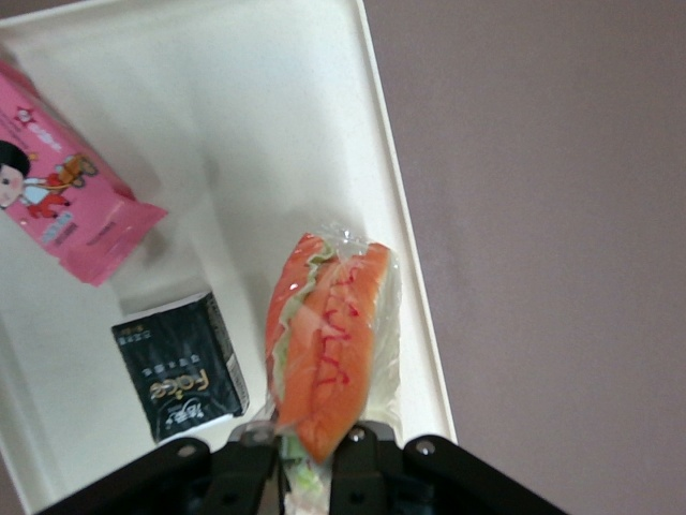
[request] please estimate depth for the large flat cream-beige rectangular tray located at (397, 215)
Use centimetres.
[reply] 24.5
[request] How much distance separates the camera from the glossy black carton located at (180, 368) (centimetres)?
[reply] 22.2
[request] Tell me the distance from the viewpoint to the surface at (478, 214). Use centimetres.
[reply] 24.9
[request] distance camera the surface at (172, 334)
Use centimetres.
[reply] 22.0
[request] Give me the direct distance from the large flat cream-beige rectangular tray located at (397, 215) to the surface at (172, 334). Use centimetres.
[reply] 14.2
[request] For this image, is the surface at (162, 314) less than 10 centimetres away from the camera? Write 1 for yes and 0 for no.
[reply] 0
